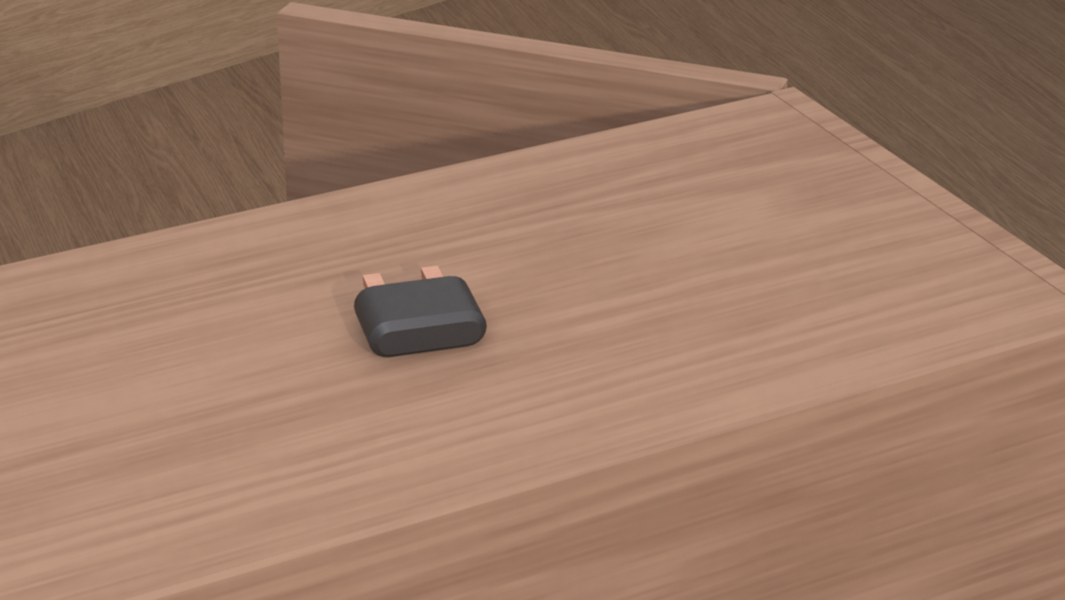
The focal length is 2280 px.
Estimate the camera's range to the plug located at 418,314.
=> 80 cm
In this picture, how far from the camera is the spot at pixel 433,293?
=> 82 cm
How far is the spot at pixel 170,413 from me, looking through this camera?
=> 77 cm
